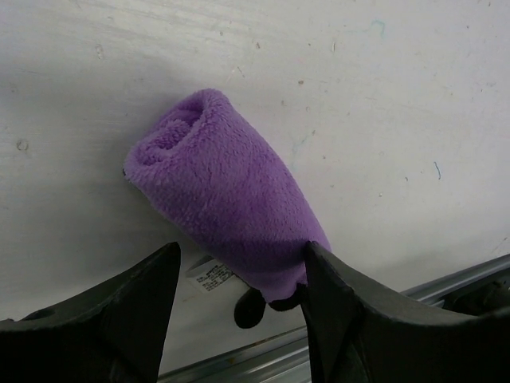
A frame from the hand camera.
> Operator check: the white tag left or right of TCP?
Easy: left.
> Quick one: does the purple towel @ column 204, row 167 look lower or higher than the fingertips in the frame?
In the frame, the purple towel @ column 204, row 167 appears higher than the fingertips.
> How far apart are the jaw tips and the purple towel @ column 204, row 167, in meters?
0.052 metres.
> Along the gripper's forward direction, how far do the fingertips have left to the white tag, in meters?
About 0.007 metres along the axis.
